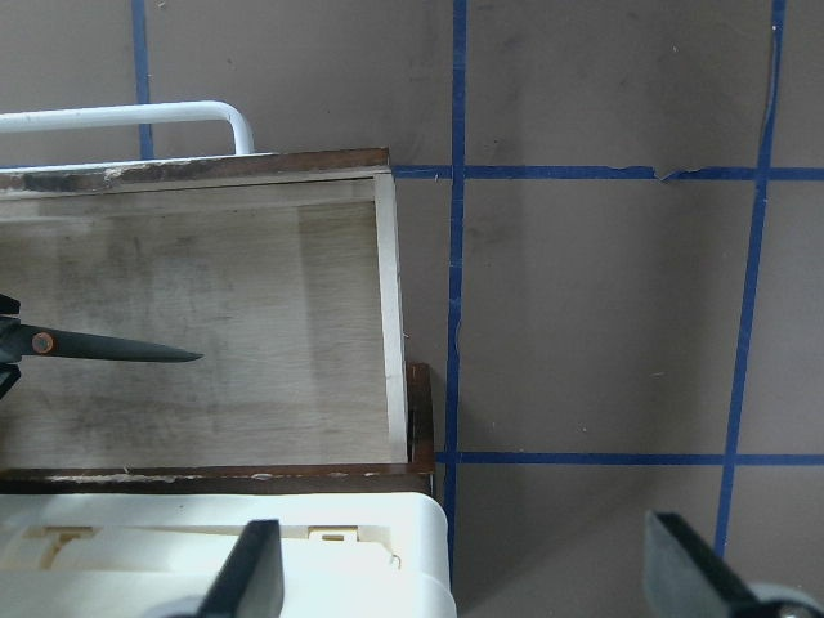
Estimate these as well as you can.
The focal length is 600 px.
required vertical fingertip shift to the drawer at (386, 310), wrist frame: up 1.6 inches
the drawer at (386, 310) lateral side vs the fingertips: left
